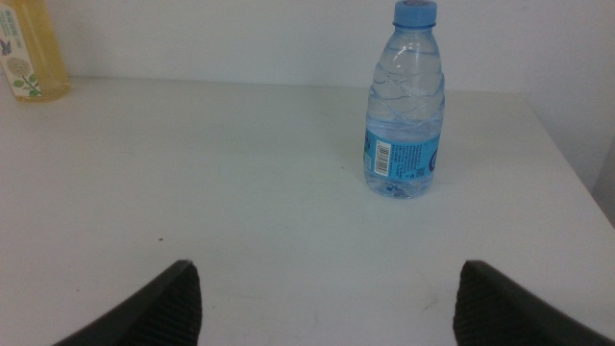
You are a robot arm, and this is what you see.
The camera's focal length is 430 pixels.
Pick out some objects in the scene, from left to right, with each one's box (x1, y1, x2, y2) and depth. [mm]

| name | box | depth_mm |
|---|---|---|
| yellow liquid bottle | [0, 0, 70, 102] | 565 |
| clear plastic water bottle | [364, 0, 445, 198] | 341 |

